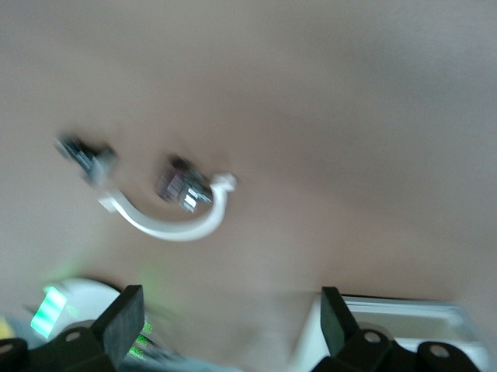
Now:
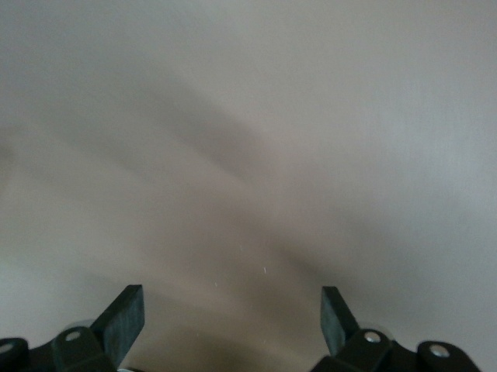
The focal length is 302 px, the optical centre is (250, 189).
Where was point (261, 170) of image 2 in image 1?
[449, 162]
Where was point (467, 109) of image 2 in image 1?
out of view
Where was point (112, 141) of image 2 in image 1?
[337, 160]
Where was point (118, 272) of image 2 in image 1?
[325, 239]
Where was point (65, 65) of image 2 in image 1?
[309, 116]
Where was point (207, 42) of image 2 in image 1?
[428, 85]
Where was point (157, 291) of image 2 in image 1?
[352, 246]
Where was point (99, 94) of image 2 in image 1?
[333, 131]
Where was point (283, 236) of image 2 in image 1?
[455, 200]
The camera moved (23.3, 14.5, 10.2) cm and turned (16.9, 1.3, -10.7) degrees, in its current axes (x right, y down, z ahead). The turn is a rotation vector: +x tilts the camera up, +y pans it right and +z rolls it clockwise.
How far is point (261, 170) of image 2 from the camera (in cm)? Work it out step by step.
Same point in image 1: (449, 162)
Lens distortion: small
With the camera's turn undone = (449, 162) rotated by (-16.9, -1.3, 10.7) degrees = (439, 289)
Disparity in x = 439 - 261 = 178 px
Pixels from centre = 439 - 250 = 189 px
Depth = (focal length * move right - pixels from centre * move ahead) / disparity = (302 * 23.3 - 189 * 10.2) / 178 = (7036.6 - 1927.8) / 178 = 5108.8 / 178 = 28.7 cm
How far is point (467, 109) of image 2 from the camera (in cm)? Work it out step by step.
Same point in image 1: out of view, so can't triangulate
Depth by eye ≈ 24.3 cm
